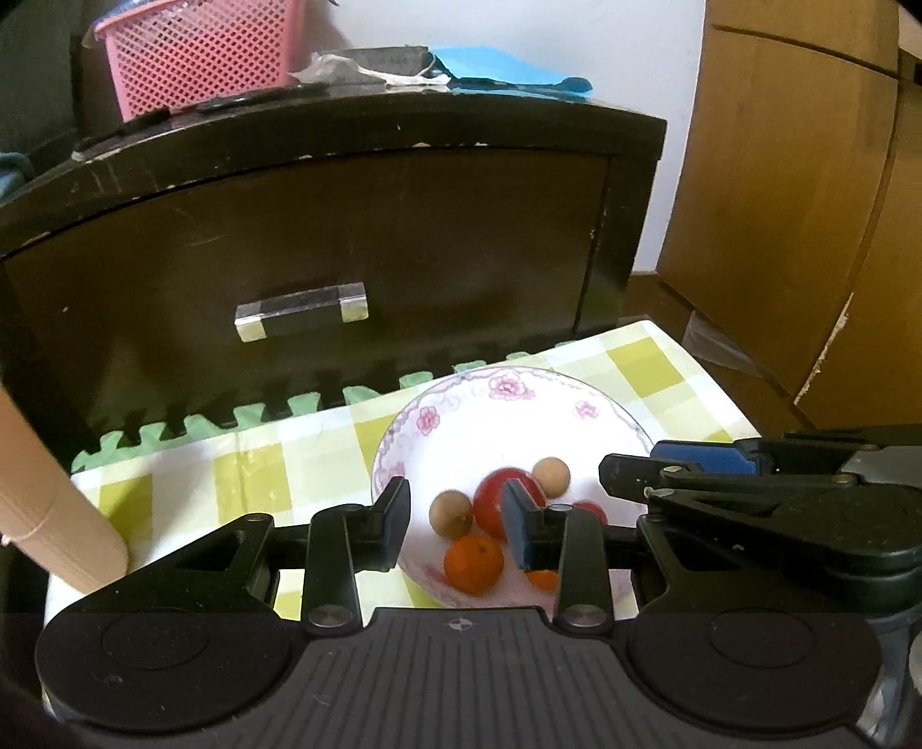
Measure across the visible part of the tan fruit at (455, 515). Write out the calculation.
True span ≈ 2.5 cm
Edges: (429, 515), (472, 515)
Span in pixels = 472 − 429 = 43 px
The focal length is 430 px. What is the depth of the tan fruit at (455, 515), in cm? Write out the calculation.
Distance = focal length × true span ÷ span in pixels = 430 × 2.5 ÷ 43 = 25.0 cm
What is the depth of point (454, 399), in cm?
30.4
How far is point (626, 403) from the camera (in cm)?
33.9
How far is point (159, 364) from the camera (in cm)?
26.8
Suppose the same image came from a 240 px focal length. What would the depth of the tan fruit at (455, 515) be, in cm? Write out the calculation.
Distance = focal length × true span ÷ span in pixels = 240 × 2.5 ÷ 43 = 14.0 cm
